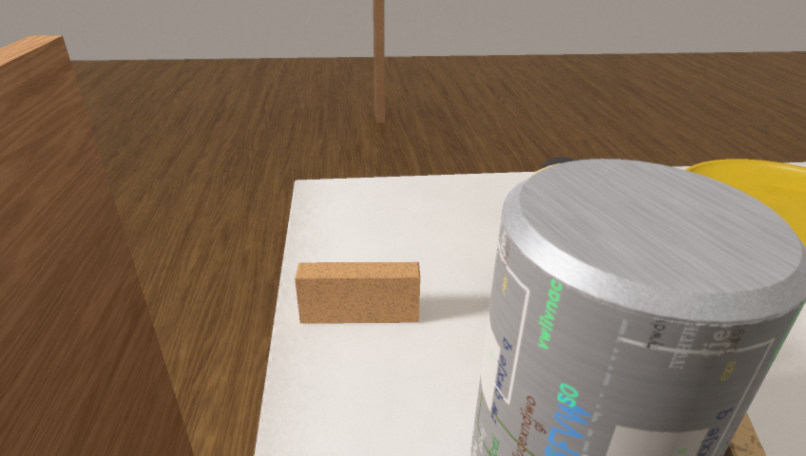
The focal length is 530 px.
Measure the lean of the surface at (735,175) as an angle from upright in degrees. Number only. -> 68
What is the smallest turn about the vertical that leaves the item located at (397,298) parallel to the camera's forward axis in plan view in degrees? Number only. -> 88
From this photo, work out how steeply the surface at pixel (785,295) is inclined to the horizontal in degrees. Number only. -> 45
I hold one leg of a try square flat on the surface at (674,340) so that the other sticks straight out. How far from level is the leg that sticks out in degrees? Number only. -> 0
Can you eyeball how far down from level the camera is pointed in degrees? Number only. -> 32
